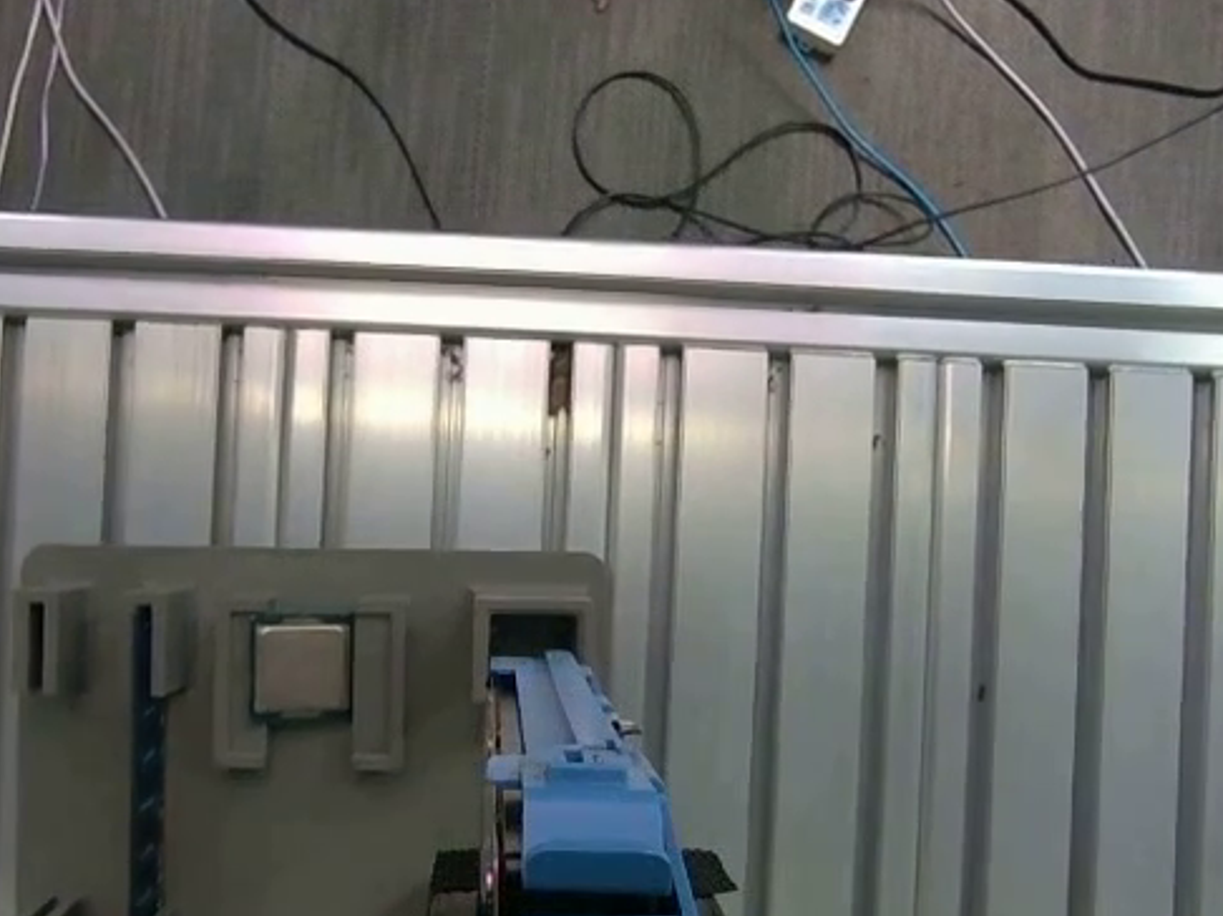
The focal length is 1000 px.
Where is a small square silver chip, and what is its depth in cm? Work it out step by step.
Location: (303, 665)
Edges: (301, 620), (301, 718)
Apparent size = 718 - 620 = 98 px
Physical size ~ 3.4 cm
Distance = focal length * physical size / apparent size = 1000 * 3.4 / 98 = 34.7 cm
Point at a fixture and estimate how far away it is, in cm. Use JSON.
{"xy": [308, 902], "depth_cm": 35.0}
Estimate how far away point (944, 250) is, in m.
1.228
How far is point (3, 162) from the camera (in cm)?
121.2
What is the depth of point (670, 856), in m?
0.125
